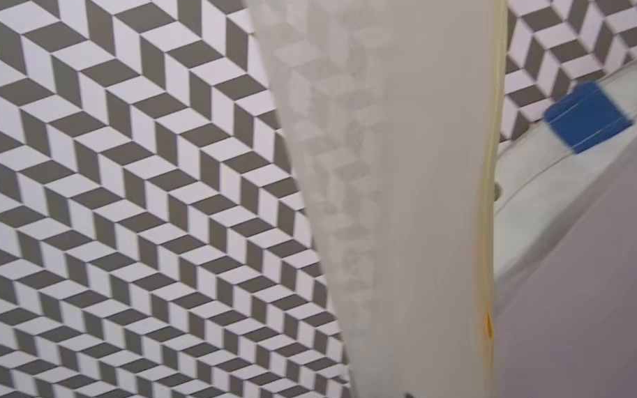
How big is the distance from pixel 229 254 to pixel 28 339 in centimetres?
20.8

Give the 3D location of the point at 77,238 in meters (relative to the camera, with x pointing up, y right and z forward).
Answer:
(-0.029, -0.209, 0.433)

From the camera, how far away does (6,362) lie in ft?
1.647

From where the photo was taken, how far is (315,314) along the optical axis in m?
0.521

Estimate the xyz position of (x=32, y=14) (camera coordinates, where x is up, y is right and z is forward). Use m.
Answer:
(0.123, -0.199, 0.329)

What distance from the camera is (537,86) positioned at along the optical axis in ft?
1.324

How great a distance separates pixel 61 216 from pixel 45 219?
0.042 feet

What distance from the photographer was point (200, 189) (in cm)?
42.1

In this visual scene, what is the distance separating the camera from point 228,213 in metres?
0.439

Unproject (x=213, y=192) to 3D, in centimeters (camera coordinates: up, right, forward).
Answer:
(0.7, -9.0, 42.5)

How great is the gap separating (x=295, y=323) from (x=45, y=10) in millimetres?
356

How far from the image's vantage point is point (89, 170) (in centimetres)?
39.9

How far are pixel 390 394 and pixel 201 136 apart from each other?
0.333m

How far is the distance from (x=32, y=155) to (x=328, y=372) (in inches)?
14.70

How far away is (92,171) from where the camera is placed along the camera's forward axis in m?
0.401

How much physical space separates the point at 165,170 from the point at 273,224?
0.108 m

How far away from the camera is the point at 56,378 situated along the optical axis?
0.522 metres

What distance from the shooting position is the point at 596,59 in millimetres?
391
